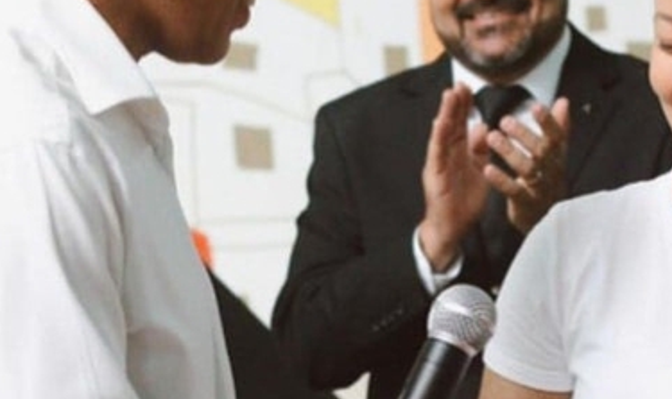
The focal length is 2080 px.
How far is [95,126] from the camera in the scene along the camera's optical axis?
148 cm

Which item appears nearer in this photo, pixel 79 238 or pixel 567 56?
pixel 79 238

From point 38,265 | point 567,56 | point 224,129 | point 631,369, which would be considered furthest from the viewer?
point 224,129

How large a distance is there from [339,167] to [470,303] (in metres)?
1.21

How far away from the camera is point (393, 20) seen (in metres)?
5.59

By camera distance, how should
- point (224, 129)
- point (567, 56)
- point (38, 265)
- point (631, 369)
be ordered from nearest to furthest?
1. point (38, 265)
2. point (631, 369)
3. point (567, 56)
4. point (224, 129)

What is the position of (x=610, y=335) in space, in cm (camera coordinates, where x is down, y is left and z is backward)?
(14, -28, -209)

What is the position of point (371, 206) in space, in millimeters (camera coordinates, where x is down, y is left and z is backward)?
(10, -52, -3044)

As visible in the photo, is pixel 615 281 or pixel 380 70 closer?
pixel 615 281

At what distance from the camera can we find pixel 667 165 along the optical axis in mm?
2912

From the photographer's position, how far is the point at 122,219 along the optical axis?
1478mm

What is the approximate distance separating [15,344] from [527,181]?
1362 millimetres

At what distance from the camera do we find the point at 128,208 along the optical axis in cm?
148

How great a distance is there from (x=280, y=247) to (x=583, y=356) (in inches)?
136

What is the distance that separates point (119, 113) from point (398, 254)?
134 centimetres

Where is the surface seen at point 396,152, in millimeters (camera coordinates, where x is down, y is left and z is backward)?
(-68, -89, -3056)

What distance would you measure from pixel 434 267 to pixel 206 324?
49.6 inches

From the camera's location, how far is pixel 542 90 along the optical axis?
302 centimetres

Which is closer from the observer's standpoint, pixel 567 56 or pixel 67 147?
pixel 67 147

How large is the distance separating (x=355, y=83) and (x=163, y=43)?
3.98m

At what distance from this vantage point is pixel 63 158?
56.7 inches

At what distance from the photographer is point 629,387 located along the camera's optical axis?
6.74ft

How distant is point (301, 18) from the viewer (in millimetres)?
5582
